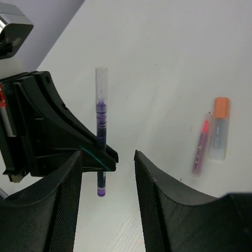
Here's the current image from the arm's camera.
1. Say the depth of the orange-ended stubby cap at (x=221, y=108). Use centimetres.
Around 38.3 cm
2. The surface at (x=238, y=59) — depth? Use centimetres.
Around 43.2 cm
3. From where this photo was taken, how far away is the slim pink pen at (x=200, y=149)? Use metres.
Around 0.369 m
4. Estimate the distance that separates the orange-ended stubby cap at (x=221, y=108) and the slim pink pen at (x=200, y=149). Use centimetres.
Around 8.4 cm
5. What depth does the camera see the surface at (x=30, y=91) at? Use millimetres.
Around 177 mm
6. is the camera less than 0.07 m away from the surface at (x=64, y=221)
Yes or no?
No
